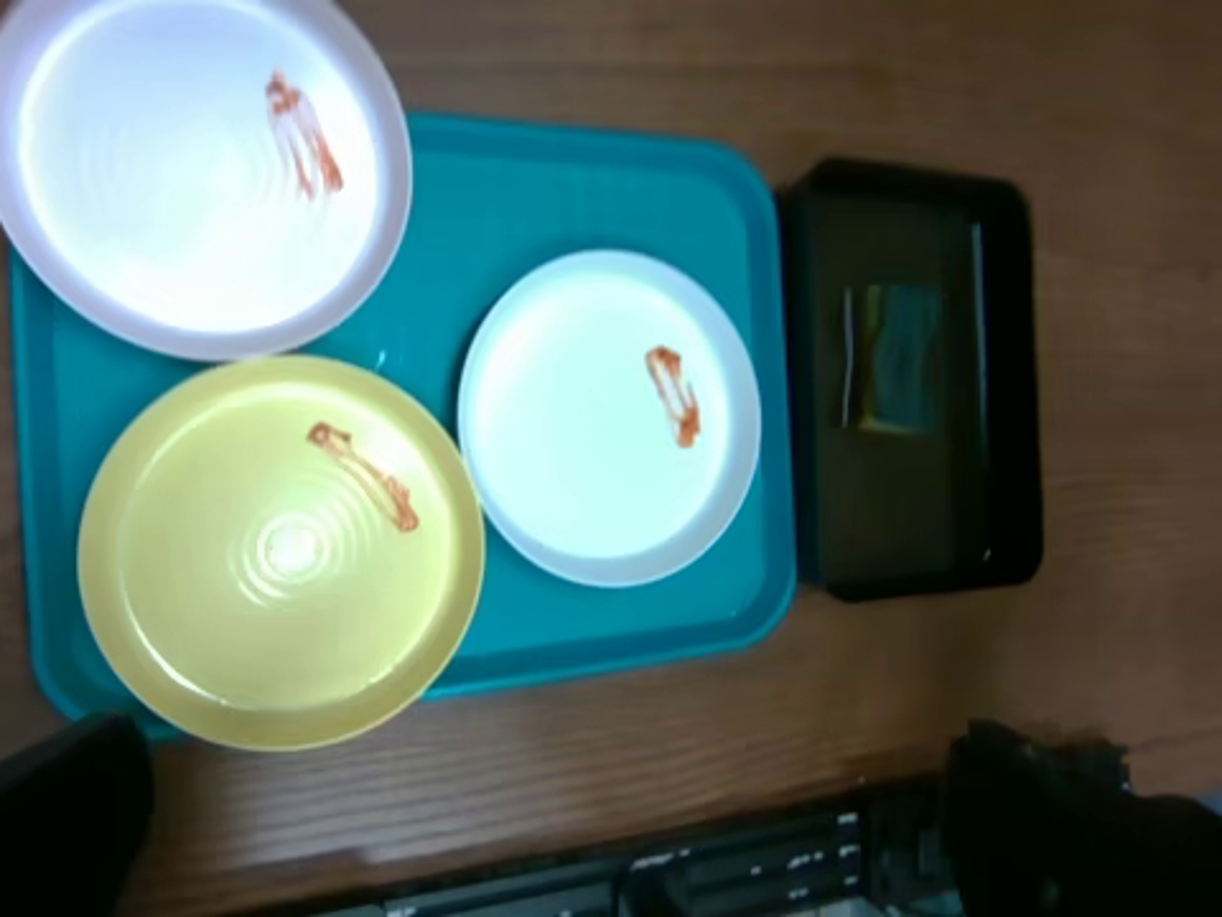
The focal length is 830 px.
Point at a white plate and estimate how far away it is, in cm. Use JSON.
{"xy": [612, 500], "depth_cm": 48.2}
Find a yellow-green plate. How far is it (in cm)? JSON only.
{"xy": [283, 531], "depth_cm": 40.9}
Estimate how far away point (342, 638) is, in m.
0.416
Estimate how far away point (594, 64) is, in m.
0.490
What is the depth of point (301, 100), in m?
0.404
